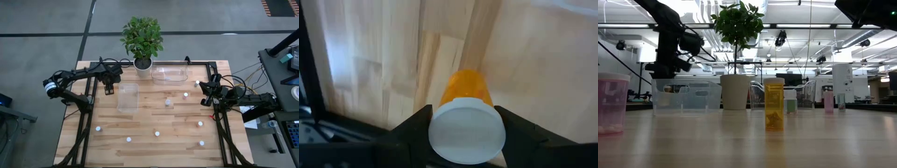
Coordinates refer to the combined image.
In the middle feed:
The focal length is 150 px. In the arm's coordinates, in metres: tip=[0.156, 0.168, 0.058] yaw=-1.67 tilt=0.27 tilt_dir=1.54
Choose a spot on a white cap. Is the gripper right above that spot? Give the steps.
White cap: at (468, 128)
Where the gripper would land: (463, 111)
Error right in the picture: about 0.007 m
Error up in the picture: about 0.008 m (measured parallel to the ground, though from here the point appears below the landing spot)
Picture right, in the arm's axes = (cos(yaw), sin(yaw)) = (cos(-1.67), sin(-1.67)) = (-0.099, -0.995)
Picture up, in the arm's axes = (-sin(yaw), cos(yaw)) = (0.995, -0.099)
Move = error right * picture right + error up * picture up = 0.007 * (-0.099, -0.995) + 0.008 * (0.995, -0.099) = (0.007, -0.008) m
Target = tip + move = (0.156, 0.168) + (0.007, -0.008) = (0.163, 0.160) m
Length of the move = sqrt(0.007^2 + (-0.008)^2) = 0.011 m
Lined up (within 0.02 m)? 0.011 < 0.02, so yes
